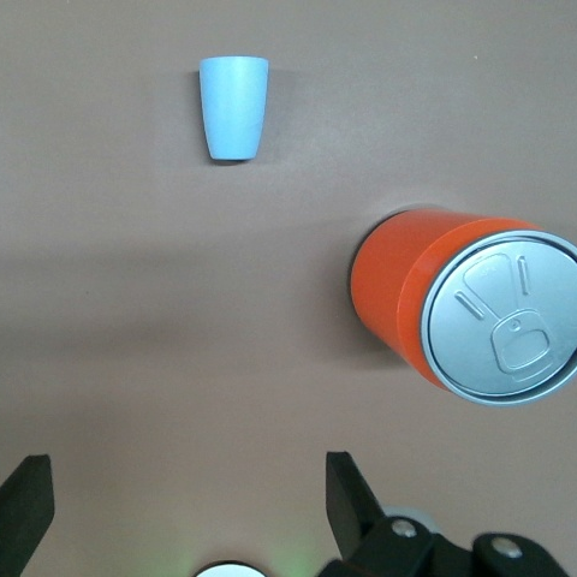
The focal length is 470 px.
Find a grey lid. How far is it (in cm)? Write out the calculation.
Pixel: (510, 321)
Endpoints: (510, 232), (510, 403)
Size in pixels = 403 − 232 = 171 px
True size ≈ 16.0 cm
Distance = focal length × true size / size in pixels = 470 × 16.0 / 171 = 44.0 cm
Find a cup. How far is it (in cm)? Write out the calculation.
Pixel: (232, 81)
Endpoints: (234, 55), (234, 159)
Size in pixels = 159 − 55 = 104 px
True size ≈ 10.8 cm
Distance = focal length × true size / size in pixels = 470 × 10.8 / 104 = 48.8 cm
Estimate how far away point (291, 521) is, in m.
0.689
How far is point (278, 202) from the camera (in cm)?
59.2
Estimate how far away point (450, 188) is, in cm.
58.7
